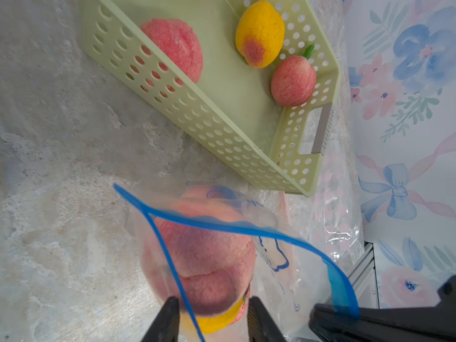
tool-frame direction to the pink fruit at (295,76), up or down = up
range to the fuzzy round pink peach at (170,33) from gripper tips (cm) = 19.0
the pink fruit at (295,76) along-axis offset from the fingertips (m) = 0.275
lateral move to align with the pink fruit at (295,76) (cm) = 11.9 to the right
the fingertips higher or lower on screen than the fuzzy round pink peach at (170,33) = lower
